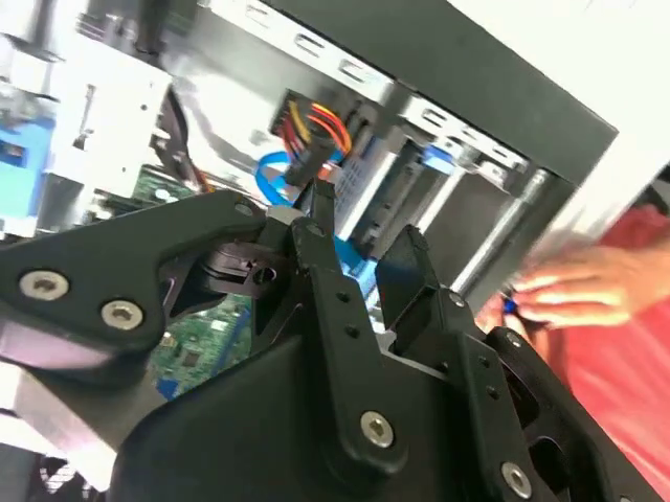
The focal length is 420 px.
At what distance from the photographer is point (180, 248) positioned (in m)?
0.086

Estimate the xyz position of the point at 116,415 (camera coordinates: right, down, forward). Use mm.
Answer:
(-33, 25, 62)

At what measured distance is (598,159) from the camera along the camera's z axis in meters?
0.230

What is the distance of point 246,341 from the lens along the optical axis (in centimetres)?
39.9

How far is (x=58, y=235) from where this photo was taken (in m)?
0.073

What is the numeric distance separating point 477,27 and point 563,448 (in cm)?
16.7

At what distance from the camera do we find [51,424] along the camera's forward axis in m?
0.062

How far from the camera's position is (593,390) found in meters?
0.649

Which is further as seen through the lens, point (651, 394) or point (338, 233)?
point (651, 394)

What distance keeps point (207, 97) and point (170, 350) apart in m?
0.259

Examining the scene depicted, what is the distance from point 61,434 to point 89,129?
0.152 meters

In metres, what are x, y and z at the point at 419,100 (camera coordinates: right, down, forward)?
(0.041, -0.070, 0.195)

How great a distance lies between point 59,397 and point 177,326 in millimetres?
381

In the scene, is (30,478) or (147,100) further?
(30,478)

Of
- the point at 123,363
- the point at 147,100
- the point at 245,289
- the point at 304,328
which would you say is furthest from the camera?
the point at 147,100

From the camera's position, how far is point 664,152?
46.4cm

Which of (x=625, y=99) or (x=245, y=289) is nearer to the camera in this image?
(x=245, y=289)

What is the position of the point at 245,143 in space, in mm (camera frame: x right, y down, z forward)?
(-75, -91, 357)

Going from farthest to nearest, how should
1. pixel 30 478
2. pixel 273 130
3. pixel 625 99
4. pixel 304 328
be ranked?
pixel 625 99
pixel 30 478
pixel 273 130
pixel 304 328

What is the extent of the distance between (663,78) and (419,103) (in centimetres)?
38.0

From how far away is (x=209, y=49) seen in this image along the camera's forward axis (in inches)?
12.30

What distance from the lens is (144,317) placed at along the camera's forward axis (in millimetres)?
67

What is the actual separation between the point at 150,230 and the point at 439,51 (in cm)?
15.3
